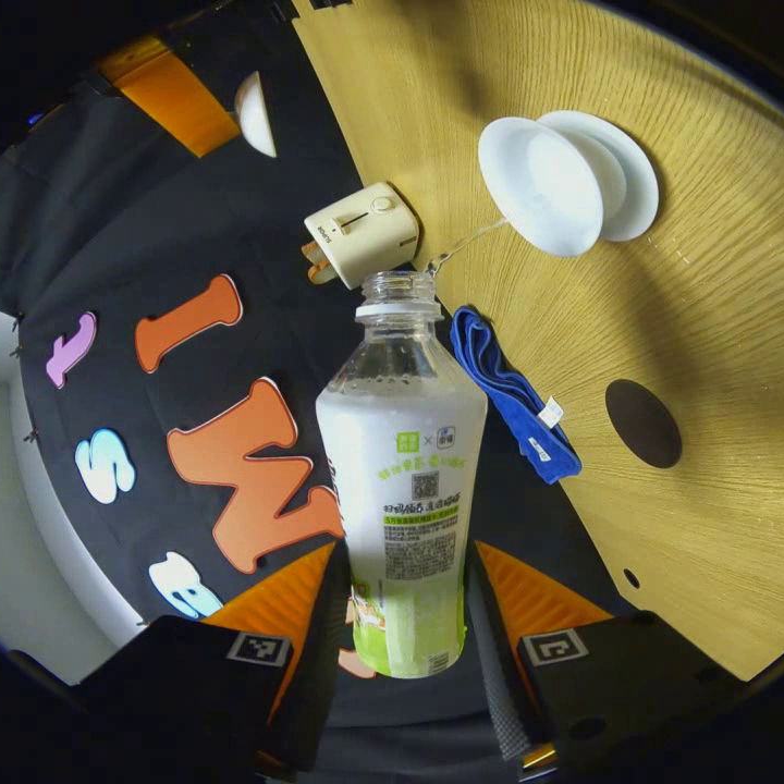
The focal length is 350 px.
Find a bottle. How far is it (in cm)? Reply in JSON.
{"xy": [400, 404], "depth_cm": 9.0}
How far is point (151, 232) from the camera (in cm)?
51.1
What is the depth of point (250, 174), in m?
0.51
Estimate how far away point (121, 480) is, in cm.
55.3
